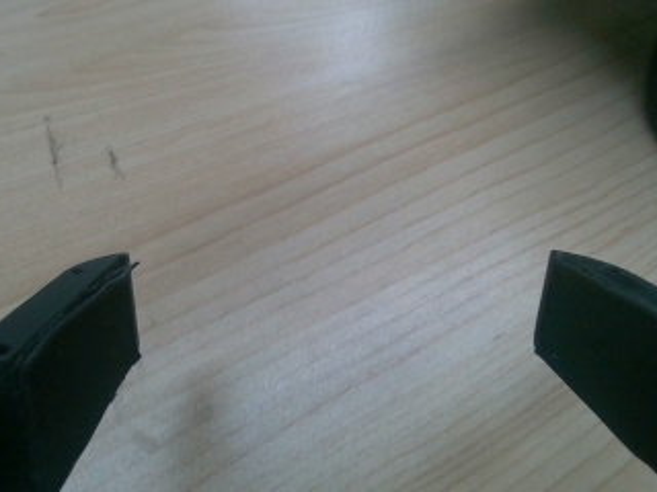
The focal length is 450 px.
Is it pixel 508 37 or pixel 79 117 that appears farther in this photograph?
pixel 508 37

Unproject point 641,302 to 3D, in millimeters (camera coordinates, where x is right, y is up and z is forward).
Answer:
(49, -9, 74)

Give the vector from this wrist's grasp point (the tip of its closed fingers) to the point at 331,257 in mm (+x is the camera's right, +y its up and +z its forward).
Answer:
(1, 3, 32)

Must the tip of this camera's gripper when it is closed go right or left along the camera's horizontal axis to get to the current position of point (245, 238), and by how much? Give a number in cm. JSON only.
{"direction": "left", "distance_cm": 2.8}

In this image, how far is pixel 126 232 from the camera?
0.146 m

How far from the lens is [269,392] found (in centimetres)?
12.2

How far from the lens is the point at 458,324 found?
0.135m

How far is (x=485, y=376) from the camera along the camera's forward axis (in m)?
0.128

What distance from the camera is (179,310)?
0.435ft

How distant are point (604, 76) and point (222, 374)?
0.641ft

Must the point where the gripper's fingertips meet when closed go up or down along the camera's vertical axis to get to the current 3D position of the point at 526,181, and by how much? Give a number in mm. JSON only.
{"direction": "up", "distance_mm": 29}

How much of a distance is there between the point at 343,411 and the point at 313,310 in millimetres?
30

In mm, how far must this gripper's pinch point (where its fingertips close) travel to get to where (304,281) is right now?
28

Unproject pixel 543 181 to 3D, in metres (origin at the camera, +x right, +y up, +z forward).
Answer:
(0.076, 0.023, 0.166)

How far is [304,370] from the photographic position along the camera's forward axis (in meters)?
0.126

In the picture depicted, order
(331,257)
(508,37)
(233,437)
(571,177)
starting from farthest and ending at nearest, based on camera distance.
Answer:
1. (508,37)
2. (571,177)
3. (331,257)
4. (233,437)

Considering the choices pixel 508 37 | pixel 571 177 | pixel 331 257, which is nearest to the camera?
pixel 331 257

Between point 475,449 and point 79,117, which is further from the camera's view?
point 79,117

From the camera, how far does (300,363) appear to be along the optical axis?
4.98 inches

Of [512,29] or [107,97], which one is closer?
[107,97]

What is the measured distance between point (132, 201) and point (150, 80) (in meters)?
0.067

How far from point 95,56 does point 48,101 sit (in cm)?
3.3

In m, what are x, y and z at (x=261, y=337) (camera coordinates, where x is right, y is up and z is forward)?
(-0.020, -0.027, 0.130)

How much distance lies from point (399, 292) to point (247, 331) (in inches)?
1.89

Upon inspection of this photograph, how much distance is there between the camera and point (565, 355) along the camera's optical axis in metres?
0.089

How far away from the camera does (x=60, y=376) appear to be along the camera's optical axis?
0.064 metres

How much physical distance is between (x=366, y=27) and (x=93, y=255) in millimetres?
160
